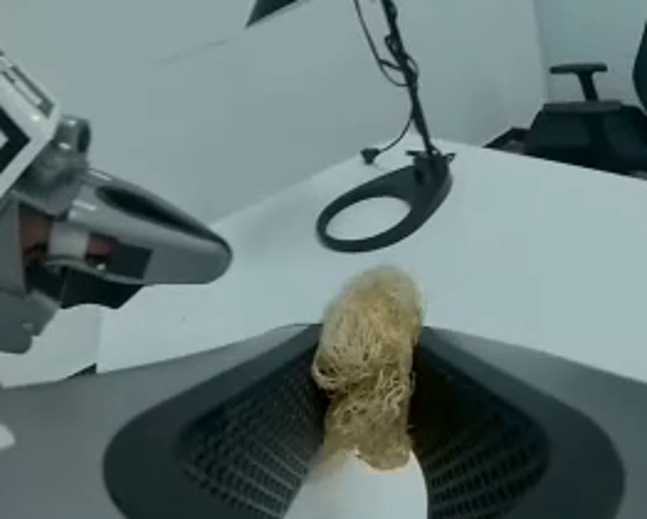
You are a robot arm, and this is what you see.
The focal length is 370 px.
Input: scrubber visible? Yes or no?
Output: Yes
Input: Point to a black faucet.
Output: Not in this picture
